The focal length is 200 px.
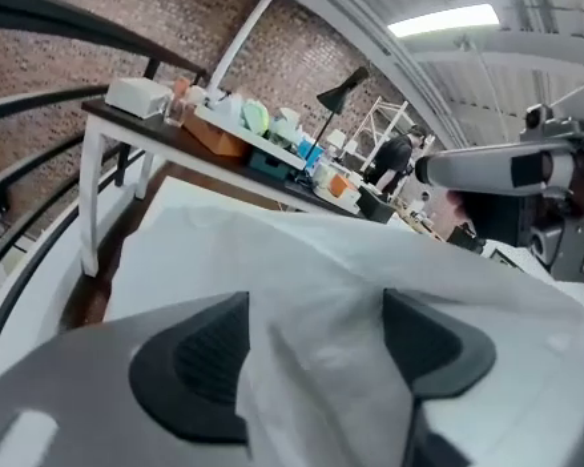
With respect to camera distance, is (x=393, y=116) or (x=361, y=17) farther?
(x=393, y=116)

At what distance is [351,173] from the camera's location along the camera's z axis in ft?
4.74

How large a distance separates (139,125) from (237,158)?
30.7 cm

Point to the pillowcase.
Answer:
[333, 378]

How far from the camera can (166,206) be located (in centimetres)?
27.5

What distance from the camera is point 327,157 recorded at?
1058 millimetres

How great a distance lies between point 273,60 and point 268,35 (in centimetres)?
33.4

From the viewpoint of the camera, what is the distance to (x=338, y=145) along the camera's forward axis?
211.8 centimetres

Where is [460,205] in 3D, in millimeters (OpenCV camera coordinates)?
(147, -19, 141)

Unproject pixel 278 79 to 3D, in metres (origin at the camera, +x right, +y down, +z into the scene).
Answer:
(-0.212, -1.961, 2.122)

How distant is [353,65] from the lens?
2165mm

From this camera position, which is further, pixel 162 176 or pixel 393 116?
pixel 393 116

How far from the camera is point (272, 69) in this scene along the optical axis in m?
2.03

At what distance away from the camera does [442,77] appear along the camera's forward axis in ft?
7.00

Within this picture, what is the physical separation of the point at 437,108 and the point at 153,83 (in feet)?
13.12

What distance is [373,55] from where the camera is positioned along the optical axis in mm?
2072

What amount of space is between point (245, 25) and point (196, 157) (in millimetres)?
2333

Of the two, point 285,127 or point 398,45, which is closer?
point 285,127
